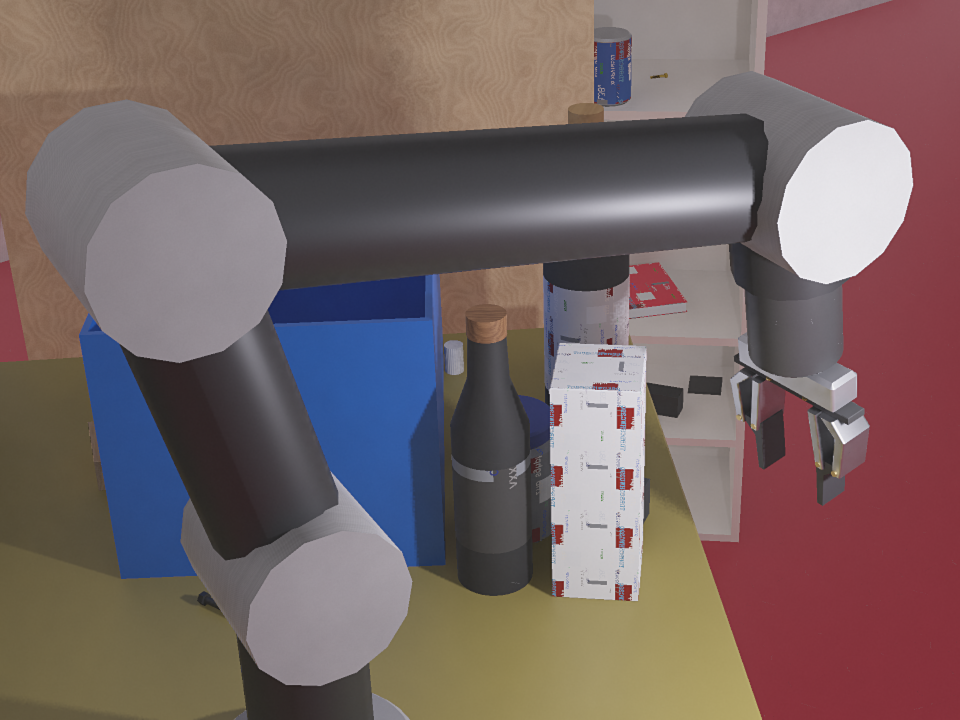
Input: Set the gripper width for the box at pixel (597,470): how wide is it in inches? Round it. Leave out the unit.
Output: 3
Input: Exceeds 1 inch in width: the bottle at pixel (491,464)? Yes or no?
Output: yes
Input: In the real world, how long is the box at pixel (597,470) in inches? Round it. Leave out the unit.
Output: 8
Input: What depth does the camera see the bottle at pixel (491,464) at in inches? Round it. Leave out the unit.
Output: 46
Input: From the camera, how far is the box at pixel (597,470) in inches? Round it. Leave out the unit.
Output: 46
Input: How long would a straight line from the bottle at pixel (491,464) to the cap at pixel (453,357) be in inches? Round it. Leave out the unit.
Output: 15
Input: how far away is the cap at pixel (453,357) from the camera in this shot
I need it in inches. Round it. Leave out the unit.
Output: 60
